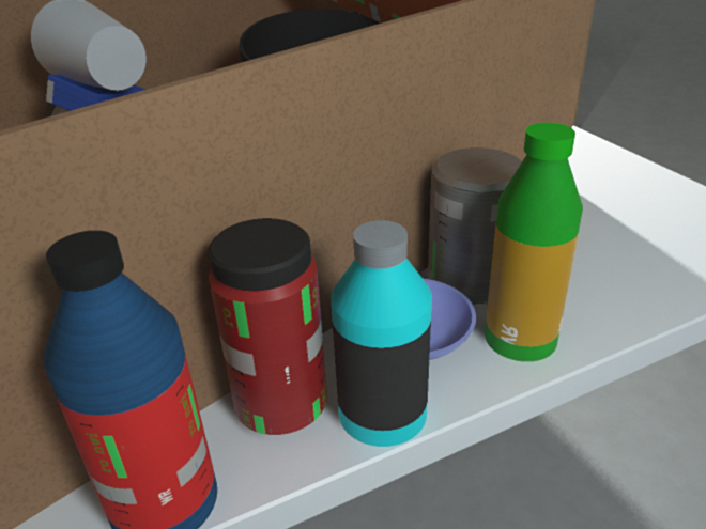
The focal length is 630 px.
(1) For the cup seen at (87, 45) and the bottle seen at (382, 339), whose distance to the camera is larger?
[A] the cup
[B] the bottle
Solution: A
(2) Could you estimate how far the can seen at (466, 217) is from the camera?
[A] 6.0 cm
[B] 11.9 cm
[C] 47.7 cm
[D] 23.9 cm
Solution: C
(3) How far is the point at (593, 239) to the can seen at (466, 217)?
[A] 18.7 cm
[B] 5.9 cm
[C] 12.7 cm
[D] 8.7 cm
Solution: A
